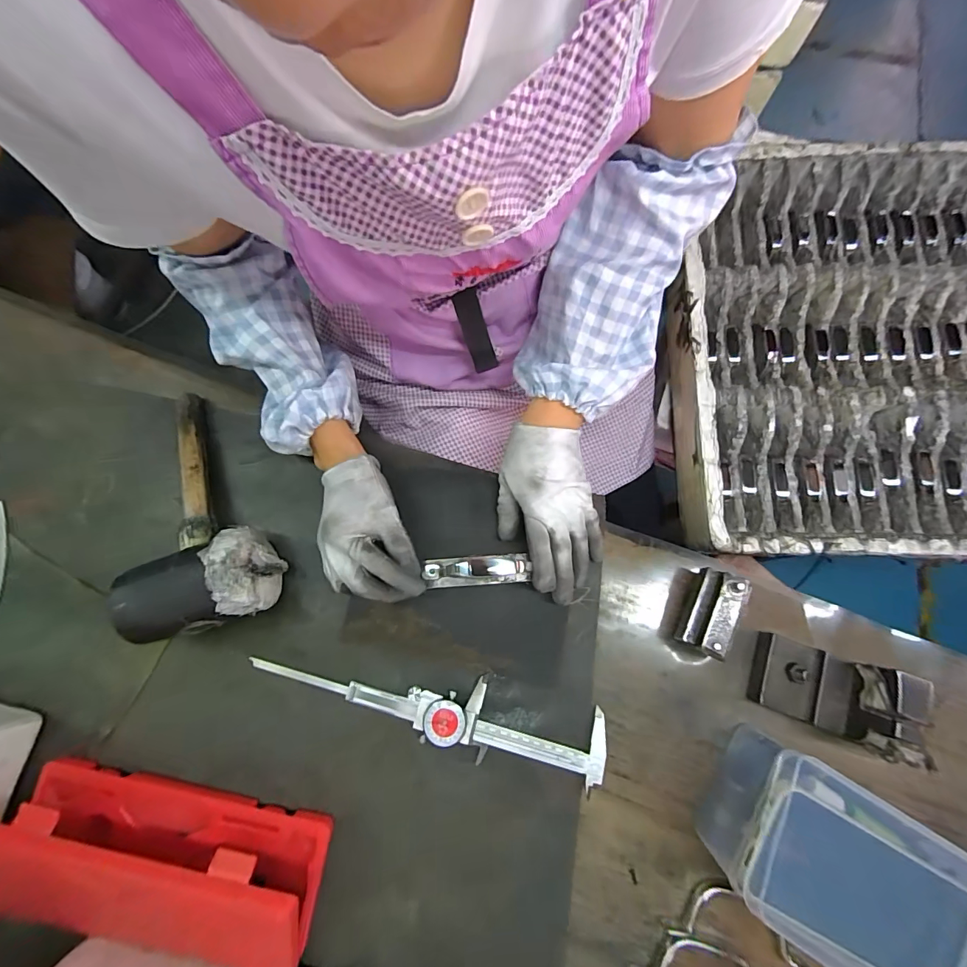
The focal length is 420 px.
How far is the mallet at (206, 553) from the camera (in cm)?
39.3
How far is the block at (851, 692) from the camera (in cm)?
34.9
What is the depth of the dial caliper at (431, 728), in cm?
37.2
